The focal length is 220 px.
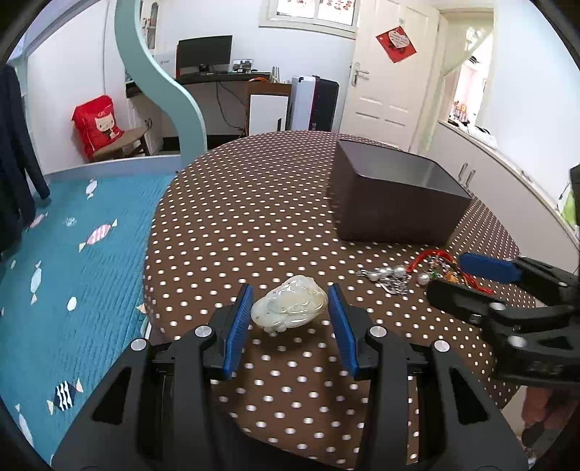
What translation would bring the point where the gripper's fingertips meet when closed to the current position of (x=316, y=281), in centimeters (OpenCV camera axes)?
(2.1, 0.2, 4.0)

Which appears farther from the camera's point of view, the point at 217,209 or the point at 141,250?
the point at 141,250

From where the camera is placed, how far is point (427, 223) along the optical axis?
19.7 centimetres

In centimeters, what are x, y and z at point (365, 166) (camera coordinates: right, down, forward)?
(9.2, -8.2, 24.9)

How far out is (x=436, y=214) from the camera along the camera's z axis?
188mm

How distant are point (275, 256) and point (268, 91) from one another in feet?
4.936

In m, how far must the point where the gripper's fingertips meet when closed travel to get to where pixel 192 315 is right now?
0.070

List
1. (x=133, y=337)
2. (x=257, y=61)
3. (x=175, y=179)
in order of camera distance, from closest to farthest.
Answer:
(x=175, y=179), (x=133, y=337), (x=257, y=61)

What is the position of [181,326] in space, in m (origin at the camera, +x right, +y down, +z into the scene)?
(-0.073, 0.063, 0.127)

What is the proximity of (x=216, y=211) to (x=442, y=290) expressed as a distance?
0.210m

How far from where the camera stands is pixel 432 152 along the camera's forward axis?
1133mm

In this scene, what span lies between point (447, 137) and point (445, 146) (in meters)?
0.059

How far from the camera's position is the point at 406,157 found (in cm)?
24.2

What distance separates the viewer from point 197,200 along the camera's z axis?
0.764 feet

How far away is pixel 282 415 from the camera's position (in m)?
0.094

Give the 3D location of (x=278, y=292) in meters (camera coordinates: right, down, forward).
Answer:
(-0.006, 0.032, 0.120)

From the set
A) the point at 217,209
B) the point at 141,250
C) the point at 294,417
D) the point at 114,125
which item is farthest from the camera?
the point at 114,125

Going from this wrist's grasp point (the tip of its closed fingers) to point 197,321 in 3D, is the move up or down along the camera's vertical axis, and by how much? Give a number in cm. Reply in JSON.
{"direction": "down", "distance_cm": 2.5}

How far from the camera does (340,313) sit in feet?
0.302

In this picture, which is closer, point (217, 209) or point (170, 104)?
point (217, 209)

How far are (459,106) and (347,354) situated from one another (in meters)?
5.732

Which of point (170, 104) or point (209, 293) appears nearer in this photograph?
point (209, 293)

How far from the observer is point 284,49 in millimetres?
1516

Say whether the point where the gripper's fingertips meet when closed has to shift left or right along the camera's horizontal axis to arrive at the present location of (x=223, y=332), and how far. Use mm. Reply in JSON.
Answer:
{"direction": "left", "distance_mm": 25}

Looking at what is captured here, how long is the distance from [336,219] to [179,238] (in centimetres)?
15.3

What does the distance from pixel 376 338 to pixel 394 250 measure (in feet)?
0.510

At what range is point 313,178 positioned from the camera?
0.295 m
